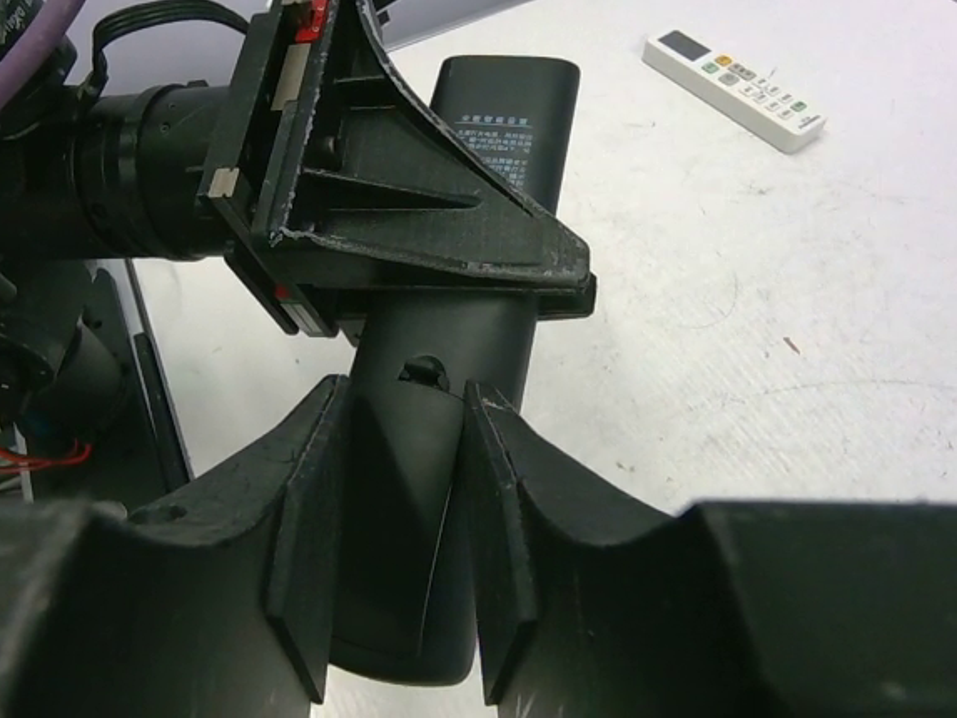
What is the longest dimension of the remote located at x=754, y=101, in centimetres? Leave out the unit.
14.9
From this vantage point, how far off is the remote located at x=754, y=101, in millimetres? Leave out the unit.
477
